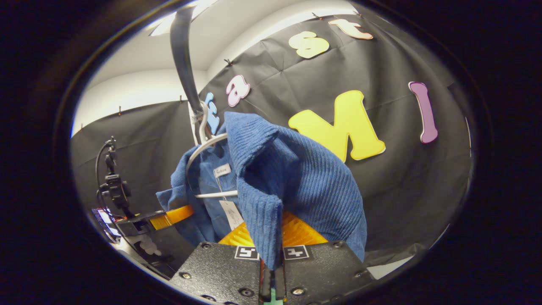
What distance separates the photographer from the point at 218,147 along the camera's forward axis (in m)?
0.213

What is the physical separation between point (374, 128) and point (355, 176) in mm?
233

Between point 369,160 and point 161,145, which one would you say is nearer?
point 369,160

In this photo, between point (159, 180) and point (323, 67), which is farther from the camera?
point (159, 180)

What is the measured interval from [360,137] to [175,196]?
1.979ft

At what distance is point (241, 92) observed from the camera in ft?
2.406

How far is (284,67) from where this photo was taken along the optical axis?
1.894 feet

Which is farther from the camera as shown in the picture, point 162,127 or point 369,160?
point 162,127

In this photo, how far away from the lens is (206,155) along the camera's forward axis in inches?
9.10

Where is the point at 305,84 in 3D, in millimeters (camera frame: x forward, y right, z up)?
(535, 156, 375)

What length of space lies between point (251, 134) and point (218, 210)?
212 millimetres

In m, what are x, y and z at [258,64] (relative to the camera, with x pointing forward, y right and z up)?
(0.652, -0.079, 0.639)

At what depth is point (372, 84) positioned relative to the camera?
367 mm

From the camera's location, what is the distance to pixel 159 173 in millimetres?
866

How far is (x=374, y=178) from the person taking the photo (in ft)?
1.395

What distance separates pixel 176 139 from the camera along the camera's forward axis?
36.81 inches

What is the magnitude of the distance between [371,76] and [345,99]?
19.4cm
